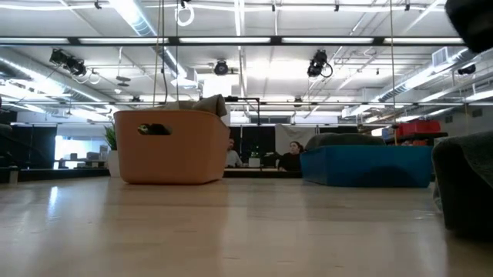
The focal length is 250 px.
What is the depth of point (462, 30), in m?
0.179
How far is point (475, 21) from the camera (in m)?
0.177
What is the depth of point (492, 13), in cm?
17.1
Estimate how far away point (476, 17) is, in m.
0.175
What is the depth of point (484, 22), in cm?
18.9
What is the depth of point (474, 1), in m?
0.176
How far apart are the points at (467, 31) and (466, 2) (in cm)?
2.7
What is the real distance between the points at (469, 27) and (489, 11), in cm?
1.3
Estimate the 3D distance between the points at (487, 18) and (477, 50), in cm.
2.6
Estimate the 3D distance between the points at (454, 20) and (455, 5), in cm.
1.2
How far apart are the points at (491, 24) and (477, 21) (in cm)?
2.5
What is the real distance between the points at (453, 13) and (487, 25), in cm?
5.0
